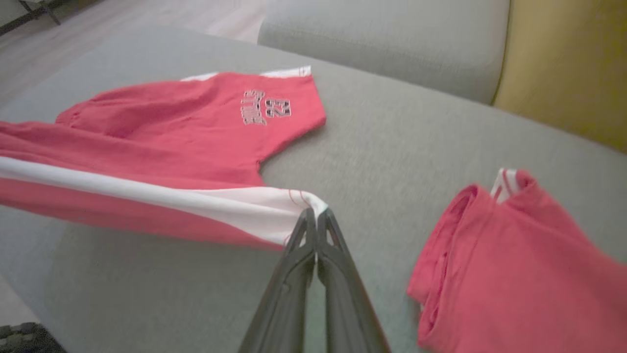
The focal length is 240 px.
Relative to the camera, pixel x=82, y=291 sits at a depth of 0.23 meters.
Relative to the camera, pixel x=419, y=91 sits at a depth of 0.35 meters.
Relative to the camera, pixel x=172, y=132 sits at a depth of 0.28 meters.
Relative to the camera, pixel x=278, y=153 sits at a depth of 0.28 meters.
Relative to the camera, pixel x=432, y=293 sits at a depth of 0.17 meters.
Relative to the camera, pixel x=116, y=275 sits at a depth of 0.23 meters.
